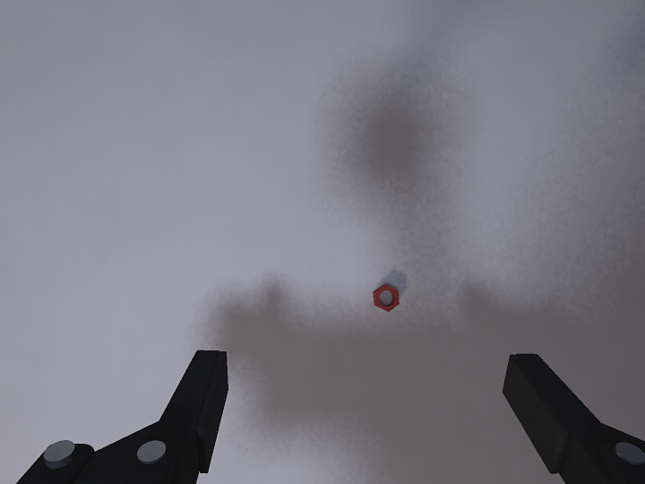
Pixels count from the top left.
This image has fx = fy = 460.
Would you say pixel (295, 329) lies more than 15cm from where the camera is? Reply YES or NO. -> YES
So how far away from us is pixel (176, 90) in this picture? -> About 18.9cm
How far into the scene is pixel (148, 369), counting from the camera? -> About 18.3cm
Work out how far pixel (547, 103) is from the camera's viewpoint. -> About 20.6cm
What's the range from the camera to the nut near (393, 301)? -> About 19.1cm
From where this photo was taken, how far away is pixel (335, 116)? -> About 19.5cm
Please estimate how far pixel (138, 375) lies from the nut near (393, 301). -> About 10.6cm
